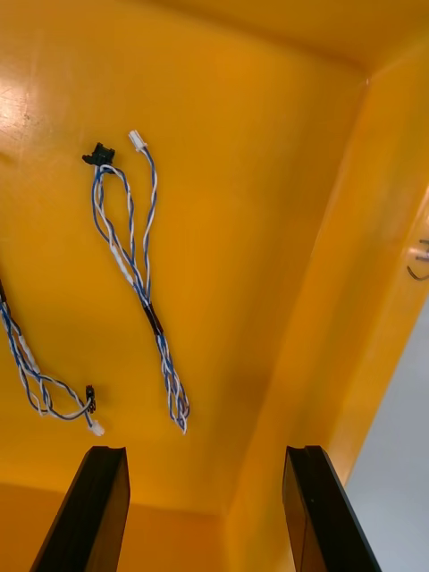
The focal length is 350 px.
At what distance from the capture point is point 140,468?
21.1 centimetres

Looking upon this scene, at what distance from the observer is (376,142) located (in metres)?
0.156

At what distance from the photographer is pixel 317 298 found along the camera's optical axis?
17.5 centimetres

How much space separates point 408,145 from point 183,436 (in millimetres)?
186

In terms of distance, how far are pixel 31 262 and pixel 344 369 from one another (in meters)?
0.154

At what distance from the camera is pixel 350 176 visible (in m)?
0.171

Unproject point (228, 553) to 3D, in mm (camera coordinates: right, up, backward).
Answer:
(13, -157, -204)

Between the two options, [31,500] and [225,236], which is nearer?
[225,236]

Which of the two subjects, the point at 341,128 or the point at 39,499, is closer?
the point at 341,128

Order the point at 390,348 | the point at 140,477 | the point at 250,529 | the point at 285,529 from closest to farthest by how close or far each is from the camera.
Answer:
the point at 390,348, the point at 285,529, the point at 250,529, the point at 140,477

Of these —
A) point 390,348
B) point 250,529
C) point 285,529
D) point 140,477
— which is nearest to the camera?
point 390,348

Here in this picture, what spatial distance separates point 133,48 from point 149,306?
11.9cm

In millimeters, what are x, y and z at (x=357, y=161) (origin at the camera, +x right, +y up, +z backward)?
(72, 59, -167)

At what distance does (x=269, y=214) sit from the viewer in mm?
179

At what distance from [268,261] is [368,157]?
0.219ft

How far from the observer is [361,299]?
0.143 metres

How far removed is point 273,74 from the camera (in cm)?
16.3

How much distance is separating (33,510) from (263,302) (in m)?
0.177

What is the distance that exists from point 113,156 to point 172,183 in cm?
3.0

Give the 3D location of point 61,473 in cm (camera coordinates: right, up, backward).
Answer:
(-8.7, -11.2, -20.9)

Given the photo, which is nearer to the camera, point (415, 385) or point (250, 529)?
point (250, 529)

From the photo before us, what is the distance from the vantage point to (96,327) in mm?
187

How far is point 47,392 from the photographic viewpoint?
0.633ft
